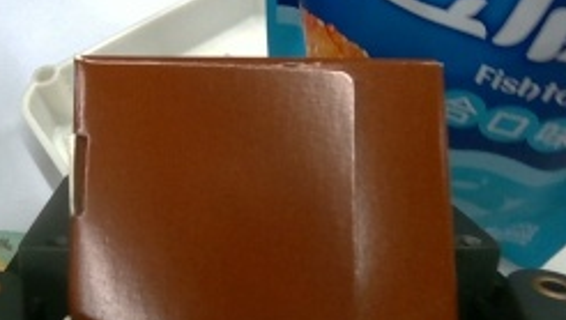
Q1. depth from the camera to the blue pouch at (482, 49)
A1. 163 mm

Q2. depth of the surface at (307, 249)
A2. 69 mm

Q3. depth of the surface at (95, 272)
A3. 67 mm

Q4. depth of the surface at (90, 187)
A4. 68 mm

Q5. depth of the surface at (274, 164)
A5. 70 mm

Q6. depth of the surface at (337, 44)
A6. 200 mm

